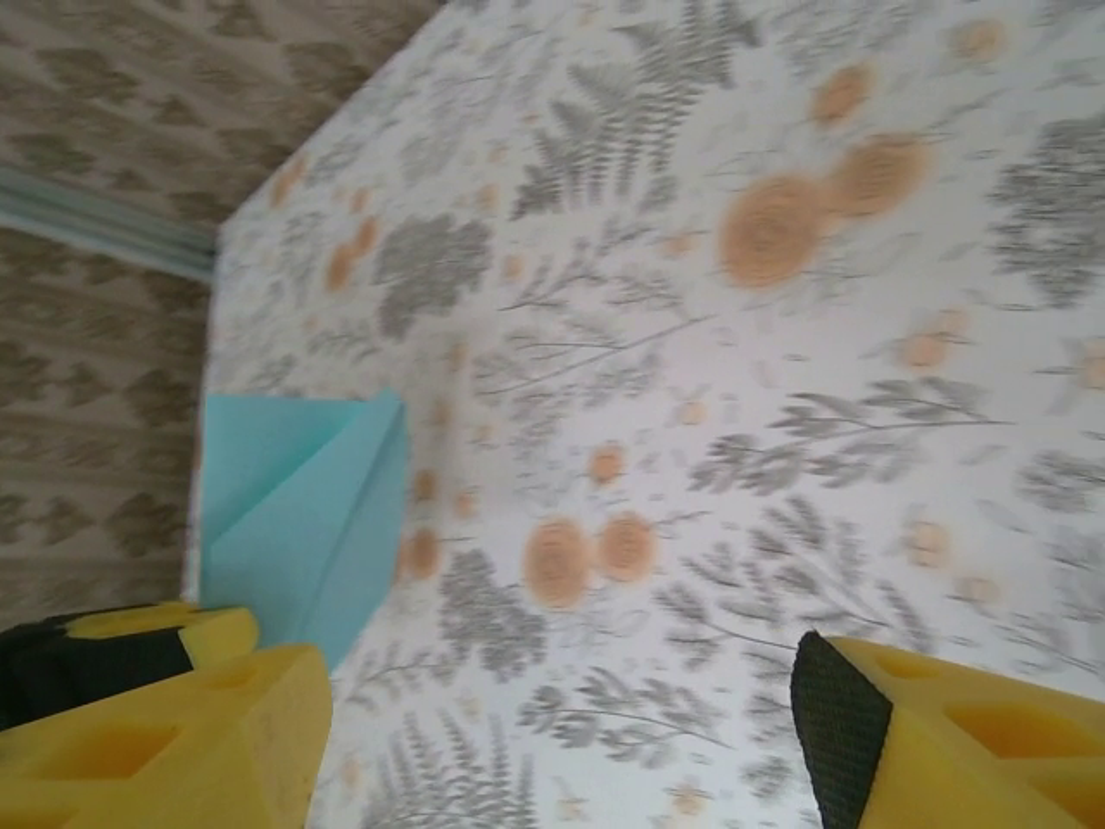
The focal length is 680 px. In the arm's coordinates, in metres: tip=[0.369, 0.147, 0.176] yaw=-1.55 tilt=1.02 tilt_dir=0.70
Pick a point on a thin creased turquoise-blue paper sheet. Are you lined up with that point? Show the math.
Thin creased turquoise-blue paper sheet: at (304, 475)
Going straight down, the gripper lands at: (941, 631)
Offset right in the image ~ -0.209 m
Offset up in the image ~ 0.066 m
Image right, in the arm's axes = (cos(yaw), sin(yaw)) = (cos(-1.55), sin(-1.55)) = (0.021, -1.000)
Image up, in the arm's axes = (-sin(yaw), cos(yaw)) = (1.000, 0.021)
Move = offset right * image right + offset up * image up = -0.209 * (0.021, -1.000) + 0.066 * (1.000, 0.021) = (0.062, 0.210) m
Target = tip + move = (0.369, 0.147) + (0.062, 0.210) = (0.431, 0.357) m
Distance to move = sqrt(0.062**2 + 0.210**2) = 0.219 m
Lined up (within 0.02 m)? 0.219 >= 0.02, so no
